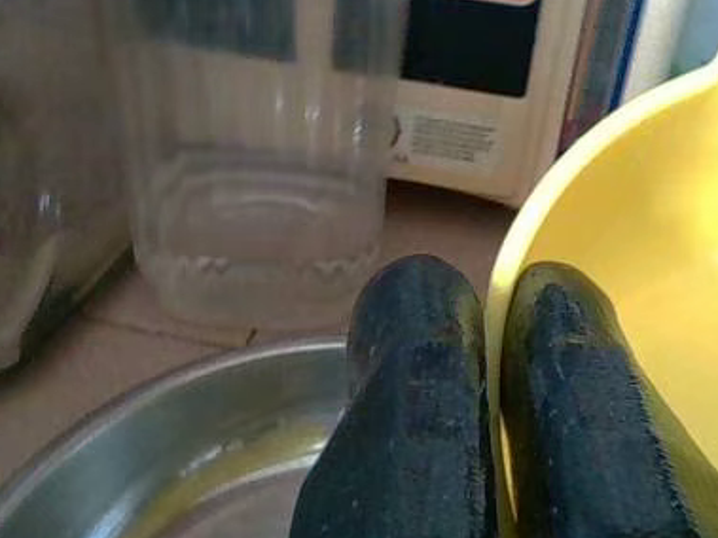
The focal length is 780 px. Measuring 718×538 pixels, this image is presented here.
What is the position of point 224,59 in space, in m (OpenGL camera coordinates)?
(-0.039, 0.062, -0.229)

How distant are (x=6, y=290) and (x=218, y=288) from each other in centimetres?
6.5

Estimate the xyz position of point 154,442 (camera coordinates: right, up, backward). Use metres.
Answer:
(-0.051, -0.044, -0.198)

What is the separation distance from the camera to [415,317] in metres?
0.078

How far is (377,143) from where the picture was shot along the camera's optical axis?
0.278 metres

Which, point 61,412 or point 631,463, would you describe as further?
point 61,412

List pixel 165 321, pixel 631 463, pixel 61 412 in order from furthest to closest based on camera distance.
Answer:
pixel 165 321 → pixel 61 412 → pixel 631 463

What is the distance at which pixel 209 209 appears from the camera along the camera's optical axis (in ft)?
0.838

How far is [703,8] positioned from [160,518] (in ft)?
0.725

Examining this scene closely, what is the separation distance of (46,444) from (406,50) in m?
0.168

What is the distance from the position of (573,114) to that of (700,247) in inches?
5.47

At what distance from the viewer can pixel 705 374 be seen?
0.435 ft

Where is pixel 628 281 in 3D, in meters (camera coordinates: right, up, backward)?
(0.048, -0.002, -0.133)

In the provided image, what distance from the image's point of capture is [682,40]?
0.242 m

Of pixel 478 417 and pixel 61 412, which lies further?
pixel 61 412

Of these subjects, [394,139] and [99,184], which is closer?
[99,184]

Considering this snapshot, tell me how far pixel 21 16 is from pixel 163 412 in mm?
103

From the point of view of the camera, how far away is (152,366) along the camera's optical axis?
24.5cm

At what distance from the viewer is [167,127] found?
9.42 inches

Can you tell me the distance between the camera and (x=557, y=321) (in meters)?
0.080

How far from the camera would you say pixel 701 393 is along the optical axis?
0.131 metres

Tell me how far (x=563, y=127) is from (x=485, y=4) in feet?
0.172

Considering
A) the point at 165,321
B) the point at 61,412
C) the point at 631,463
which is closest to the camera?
the point at 631,463
